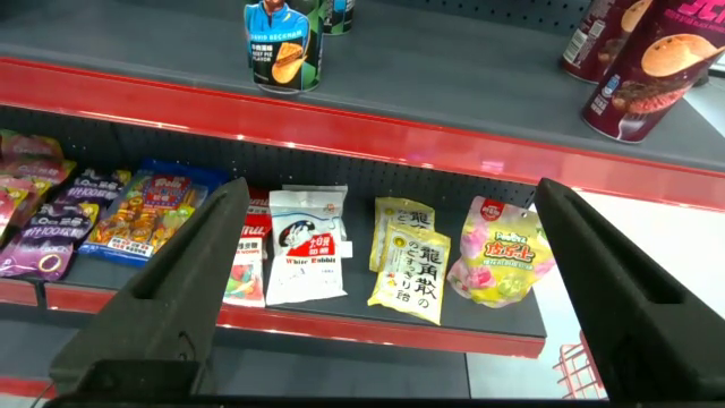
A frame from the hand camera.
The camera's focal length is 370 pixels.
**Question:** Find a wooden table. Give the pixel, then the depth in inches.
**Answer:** Not in the image

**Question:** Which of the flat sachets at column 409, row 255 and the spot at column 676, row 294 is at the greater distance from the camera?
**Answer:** The flat sachets at column 409, row 255

